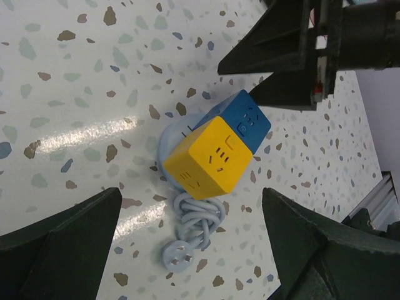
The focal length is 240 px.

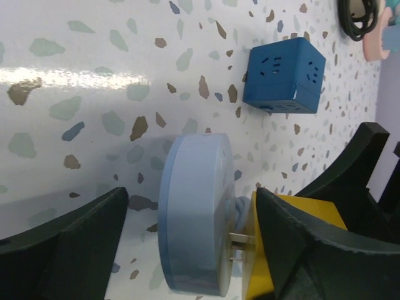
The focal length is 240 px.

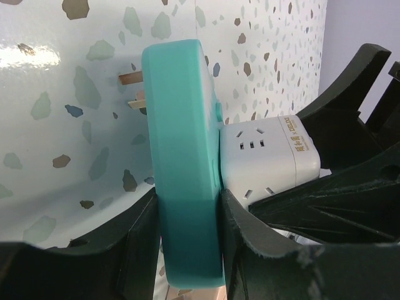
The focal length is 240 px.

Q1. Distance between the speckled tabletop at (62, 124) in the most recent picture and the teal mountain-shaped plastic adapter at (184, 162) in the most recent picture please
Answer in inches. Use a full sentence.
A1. From the speckled tabletop at (62, 124) in the most recent picture to the teal mountain-shaped plastic adapter at (184, 162) in the most recent picture it is 3.2 inches.

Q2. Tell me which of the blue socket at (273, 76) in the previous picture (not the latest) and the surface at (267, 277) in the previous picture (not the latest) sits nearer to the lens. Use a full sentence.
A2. Looking at the blue socket at (273, 76) in the previous picture (not the latest) and the surface at (267, 277) in the previous picture (not the latest), the camera sits closer to the surface at (267, 277) in the previous picture (not the latest).

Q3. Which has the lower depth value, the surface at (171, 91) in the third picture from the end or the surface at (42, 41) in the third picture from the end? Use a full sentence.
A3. Of the two, the surface at (171, 91) in the third picture from the end and the surface at (42, 41) in the third picture from the end, the one nearest the camera is the surface at (42, 41) in the third picture from the end.

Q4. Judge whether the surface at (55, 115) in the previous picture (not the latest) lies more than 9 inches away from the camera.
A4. No

